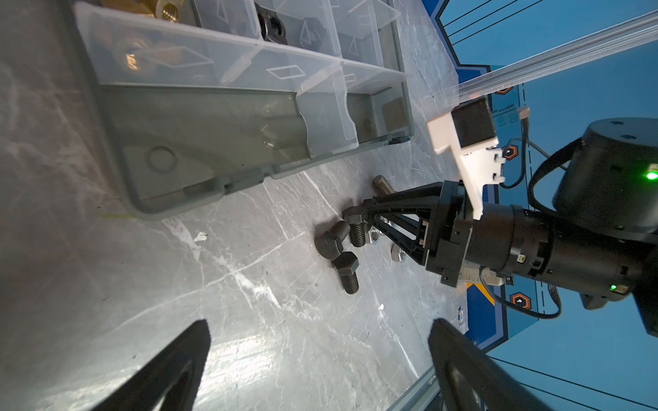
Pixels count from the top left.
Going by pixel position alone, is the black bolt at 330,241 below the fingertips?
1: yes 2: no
2
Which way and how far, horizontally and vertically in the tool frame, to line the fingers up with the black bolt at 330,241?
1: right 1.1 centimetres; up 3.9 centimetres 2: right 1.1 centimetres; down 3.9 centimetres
2
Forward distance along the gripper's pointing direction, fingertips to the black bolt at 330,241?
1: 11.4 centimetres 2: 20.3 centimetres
1
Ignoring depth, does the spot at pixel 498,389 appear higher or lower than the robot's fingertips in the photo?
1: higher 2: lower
2
